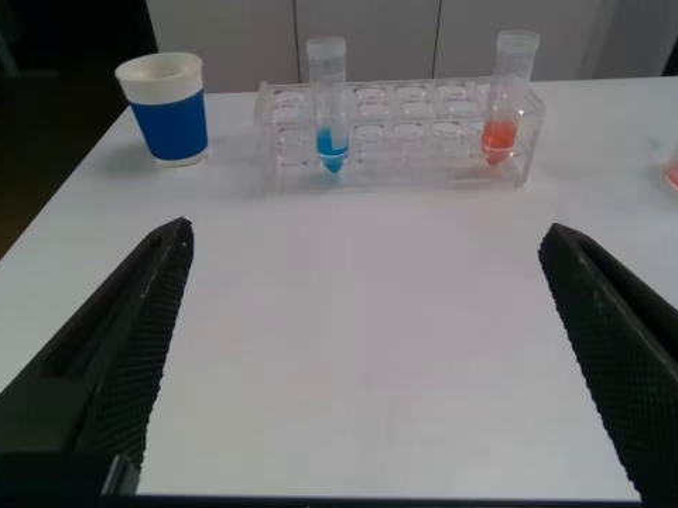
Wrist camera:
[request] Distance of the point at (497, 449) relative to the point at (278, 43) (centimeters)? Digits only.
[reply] 126
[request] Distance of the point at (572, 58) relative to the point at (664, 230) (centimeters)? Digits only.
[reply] 89
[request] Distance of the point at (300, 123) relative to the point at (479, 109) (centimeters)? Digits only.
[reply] 15
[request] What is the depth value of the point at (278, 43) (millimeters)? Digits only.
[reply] 1264
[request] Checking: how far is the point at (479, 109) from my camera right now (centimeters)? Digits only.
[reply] 39
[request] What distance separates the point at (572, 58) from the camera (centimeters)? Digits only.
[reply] 108
